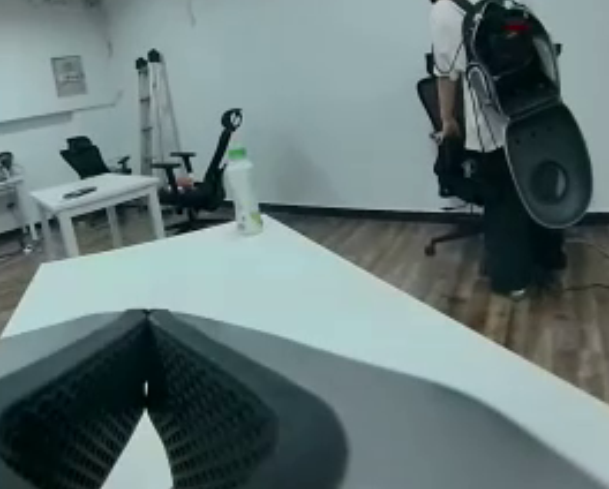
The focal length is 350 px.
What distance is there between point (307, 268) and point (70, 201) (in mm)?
1377

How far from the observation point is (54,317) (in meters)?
0.53

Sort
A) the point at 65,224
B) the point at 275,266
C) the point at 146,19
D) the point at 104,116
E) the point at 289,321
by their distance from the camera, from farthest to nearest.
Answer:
the point at 104,116 > the point at 146,19 > the point at 65,224 > the point at 275,266 > the point at 289,321

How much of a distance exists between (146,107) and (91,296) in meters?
3.77

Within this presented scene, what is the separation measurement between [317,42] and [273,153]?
1.10 m

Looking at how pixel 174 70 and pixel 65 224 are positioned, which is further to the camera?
pixel 174 70

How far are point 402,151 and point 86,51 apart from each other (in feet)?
13.61

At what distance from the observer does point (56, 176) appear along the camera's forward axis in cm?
357.9

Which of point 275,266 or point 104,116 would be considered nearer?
point 275,266

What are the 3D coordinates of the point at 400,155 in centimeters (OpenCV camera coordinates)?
(74.5, -63.2, 274.8)

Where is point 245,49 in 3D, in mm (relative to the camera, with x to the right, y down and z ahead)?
(-442, -1790, 2922)

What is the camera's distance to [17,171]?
3.11m

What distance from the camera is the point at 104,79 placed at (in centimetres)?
390.4

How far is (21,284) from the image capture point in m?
2.23

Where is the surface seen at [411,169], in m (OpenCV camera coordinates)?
(0.822, -0.525, 2.757)

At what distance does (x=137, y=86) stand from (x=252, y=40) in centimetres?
196.9

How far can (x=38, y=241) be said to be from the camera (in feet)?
10.29

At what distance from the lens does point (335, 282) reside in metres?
0.64

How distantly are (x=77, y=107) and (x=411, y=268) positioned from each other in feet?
13.86

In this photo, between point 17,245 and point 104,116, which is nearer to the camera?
point 17,245

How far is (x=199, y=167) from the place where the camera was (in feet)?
12.49

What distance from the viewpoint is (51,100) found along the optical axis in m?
3.29

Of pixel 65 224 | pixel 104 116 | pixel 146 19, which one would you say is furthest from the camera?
pixel 104 116
